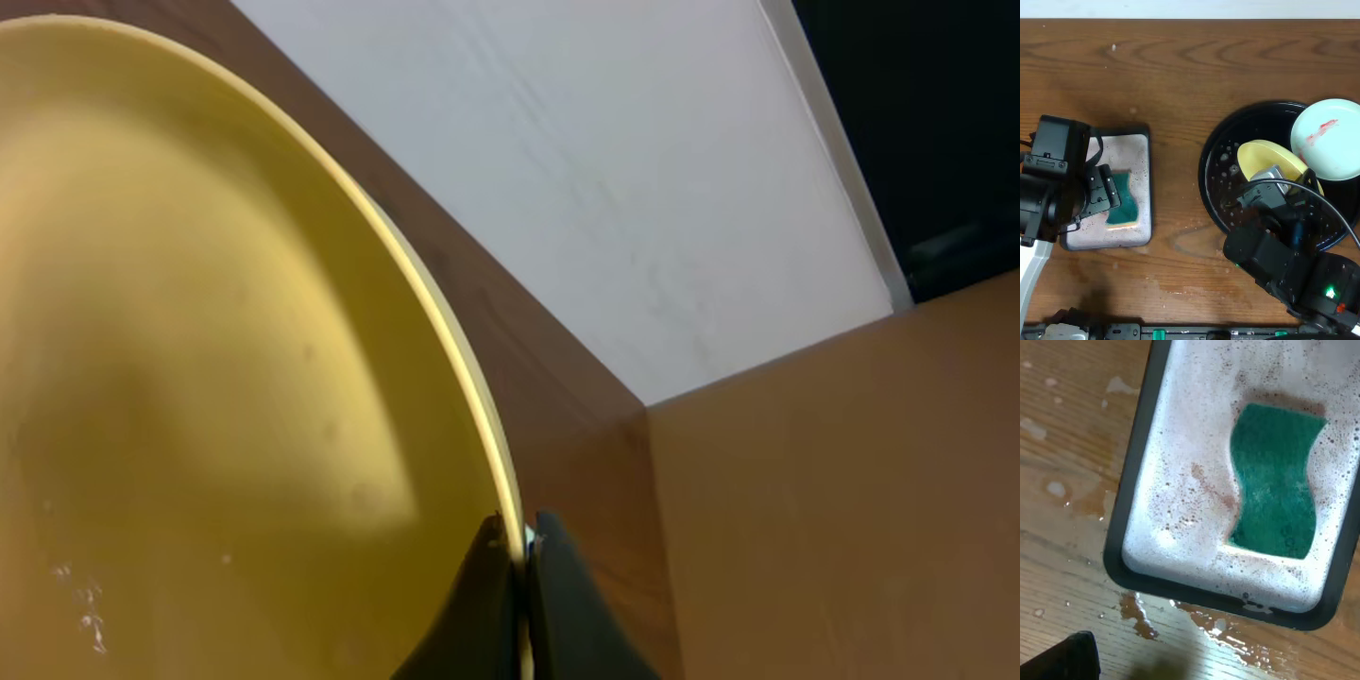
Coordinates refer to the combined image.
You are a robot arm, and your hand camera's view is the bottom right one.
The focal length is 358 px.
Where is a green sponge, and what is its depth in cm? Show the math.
Position in the image: (1274, 482)
Opposite edges: (1266, 553), (1280, 409)
Span in the image = √((1280 - 1266)² + (553 - 409)²) = 145 px
Real span ≈ 11.1 cm
Distance from the camera = focal length · real span / span in the image = 358 · 11.1 / 145 = 27.4 cm
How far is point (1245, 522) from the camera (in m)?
0.284
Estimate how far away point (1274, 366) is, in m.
0.285
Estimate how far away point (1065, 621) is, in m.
0.314
